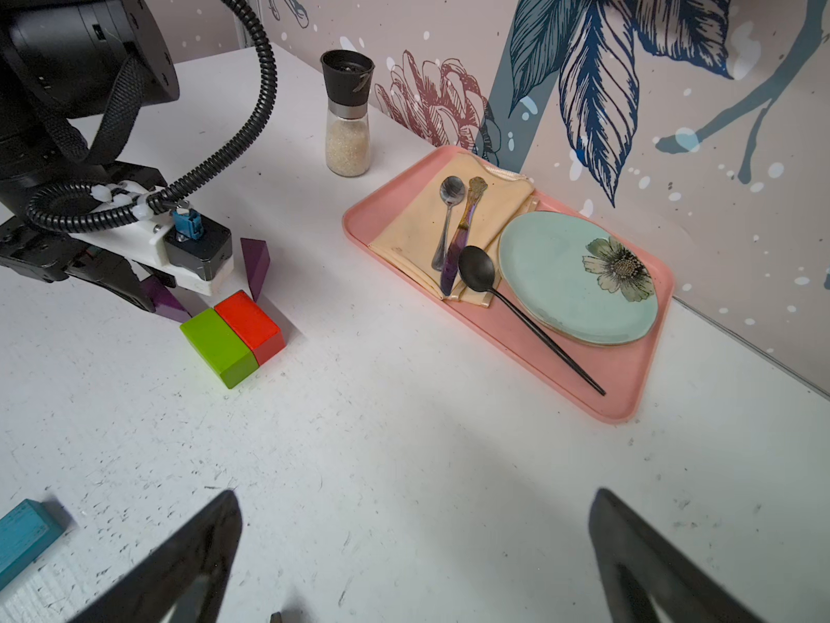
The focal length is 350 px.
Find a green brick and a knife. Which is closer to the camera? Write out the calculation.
Green brick: at (212, 338), depth ≈ 29.9 cm
Knife: at (479, 185), depth ≈ 51.8 cm
Depths: 29.9 < 51.8
Answer: green brick
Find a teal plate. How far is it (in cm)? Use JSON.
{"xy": [579, 280], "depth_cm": 43.6}
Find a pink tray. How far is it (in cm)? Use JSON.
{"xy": [617, 366], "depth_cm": 38.0}
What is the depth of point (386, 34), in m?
0.566
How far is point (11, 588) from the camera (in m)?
0.218
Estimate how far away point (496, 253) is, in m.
0.438
